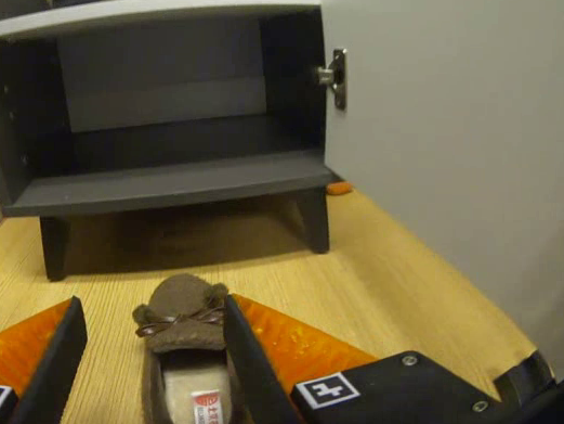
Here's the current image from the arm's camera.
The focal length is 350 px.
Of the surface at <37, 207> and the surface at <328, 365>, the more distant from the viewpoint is the surface at <37, 207>.
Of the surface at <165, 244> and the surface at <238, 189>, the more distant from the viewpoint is the surface at <165, 244>.
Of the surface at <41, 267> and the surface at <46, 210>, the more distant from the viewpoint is the surface at <41, 267>.
